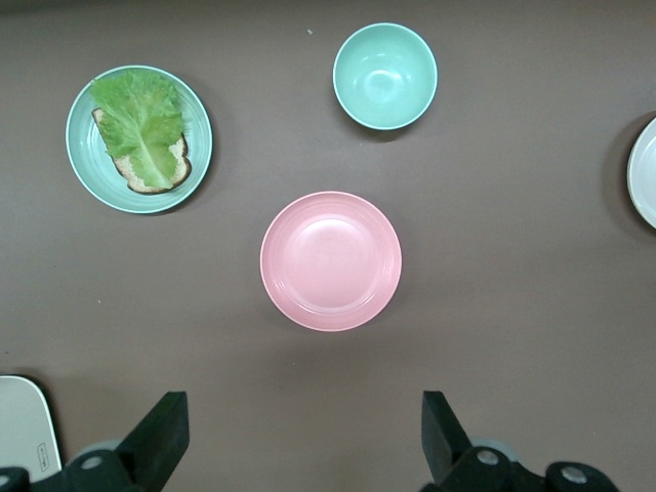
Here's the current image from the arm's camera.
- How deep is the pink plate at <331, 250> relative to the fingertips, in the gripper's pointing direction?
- Roughly 0.416 m.
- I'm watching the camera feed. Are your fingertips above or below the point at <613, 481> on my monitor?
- Above.
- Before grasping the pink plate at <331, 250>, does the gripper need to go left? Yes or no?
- No.
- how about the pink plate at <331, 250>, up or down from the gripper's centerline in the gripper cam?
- Up.
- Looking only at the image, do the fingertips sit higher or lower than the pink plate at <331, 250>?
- Lower.
